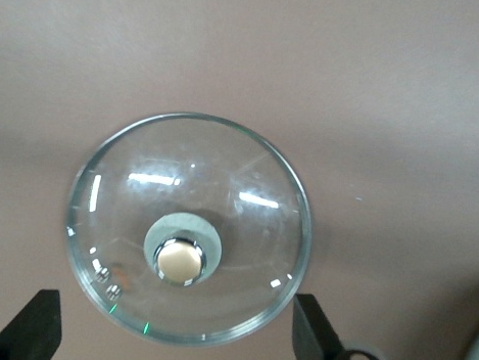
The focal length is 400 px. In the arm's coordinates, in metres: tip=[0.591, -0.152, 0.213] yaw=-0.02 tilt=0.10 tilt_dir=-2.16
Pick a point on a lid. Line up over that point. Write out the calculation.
Lid: pixel (189, 222)
Spot straight below the gripper: (203, 190)
Error right in the image ≈ -0.012 m
Error up in the image ≈ -0.021 m
Image right, in the arm's axes = (cos(yaw), sin(yaw)) = (cos(-0.02), sin(-0.02)) = (1.000, -0.020)
Image up, in the arm's axes = (-sin(yaw), cos(yaw)) = (0.020, 1.000)
Move = error right × image right + error up × image up = -0.012 × (1.000, -0.020) + (-0.021) × (0.020, 1.000) = (-0.012, -0.021) m
New position = tip + move = (0.591, -0.152) + (-0.012, -0.021) = (0.579, -0.173) m
Distance to move = √((-0.012)² + (-0.021)²) = 0.024 m
Lined up before moving (within 0.02 m)? 0.024 ≥ 0.02, so no
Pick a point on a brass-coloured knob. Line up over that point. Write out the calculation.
Brass-coloured knob: pixel (183, 260)
Spot straight below the gripper: (203, 190)
Error right in the image ≈ -0.015 m
Error up in the image ≈ -0.047 m
Image right, in the arm's axes = (cos(yaw), sin(yaw)) = (cos(-0.02), sin(-0.02)) = (1.000, -0.020)
Image up, in the arm's axes = (-sin(yaw), cos(yaw)) = (0.020, 1.000)
Move = error right × image right + error up × image up = -0.015 × (1.000, -0.020) + (-0.047) × (0.020, 1.000) = (-0.016, -0.047) m
New position = tip + move = (0.591, -0.152) + (-0.016, -0.047) = (0.575, -0.199) m
Distance to move = √((-0.016)² + (-0.047)²) = 0.050 m
Lined up before moving (within 0.02 m)? 0.050 ≥ 0.02, so no
